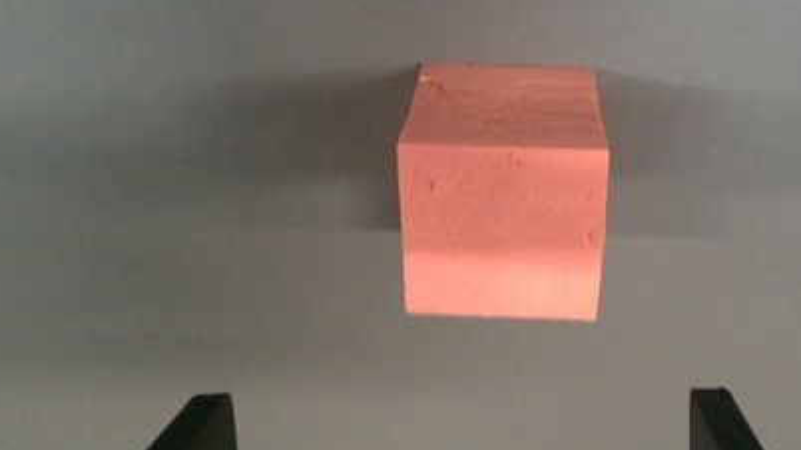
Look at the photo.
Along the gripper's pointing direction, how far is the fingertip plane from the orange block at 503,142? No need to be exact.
About 65 mm.
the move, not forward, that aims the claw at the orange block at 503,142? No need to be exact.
Right by 8 mm, then up by 47 mm.
